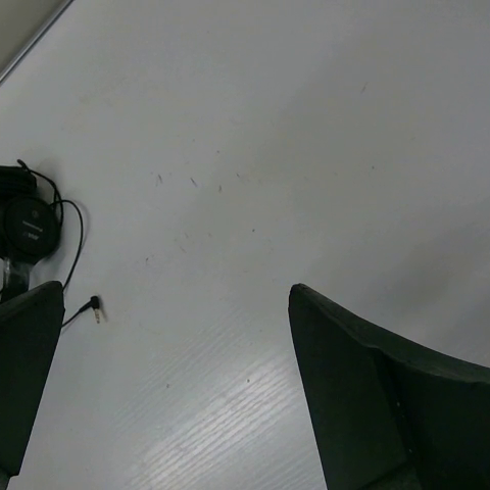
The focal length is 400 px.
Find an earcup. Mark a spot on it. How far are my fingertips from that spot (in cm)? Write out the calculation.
Where the fingertips would meet: at (173, 293), depth ≈ 14.9 cm
Earcup: at (22, 229), depth ≈ 39.1 cm
Ahead = object depth − fingertip depth = 39.1 − 14.9 = 24.2 cm
Right of the fingertips ≈ -15.7 cm
Down from the fingertips ≈ -3.2 cm
Straight-line distance = √(ahead² + right² + down²) = √(24.2² + (-15.7)² + (-3.2)²) = 29.0 cm
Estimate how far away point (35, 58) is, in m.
0.521
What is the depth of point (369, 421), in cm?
8.3
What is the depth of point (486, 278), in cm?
26.3
